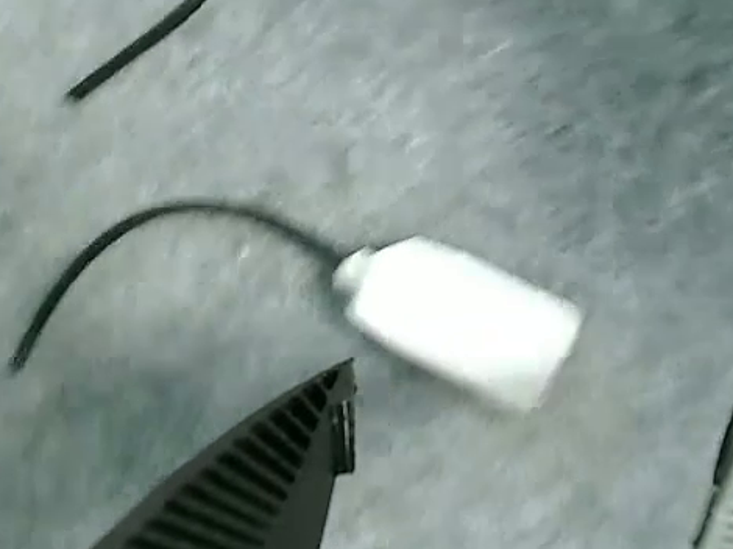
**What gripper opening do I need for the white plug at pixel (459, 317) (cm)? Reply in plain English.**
In reality, the white plug at pixel (459, 317) is 3.0 centimeters wide.

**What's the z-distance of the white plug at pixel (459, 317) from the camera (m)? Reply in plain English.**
Looking through the camera, the white plug at pixel (459, 317) is about 0.170 meters away.

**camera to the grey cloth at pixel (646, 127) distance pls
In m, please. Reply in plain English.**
In this image, the depth of the grey cloth at pixel (646, 127) is roughly 0.173 meters.

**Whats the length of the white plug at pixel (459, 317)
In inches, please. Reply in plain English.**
Measured along its longest side, the white plug at pixel (459, 317) is about 2.3 inches.

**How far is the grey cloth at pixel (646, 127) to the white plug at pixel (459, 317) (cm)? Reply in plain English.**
The actual distance between the grey cloth at pixel (646, 127) and the white plug at pixel (459, 317) is close to 6.5 centimeters.

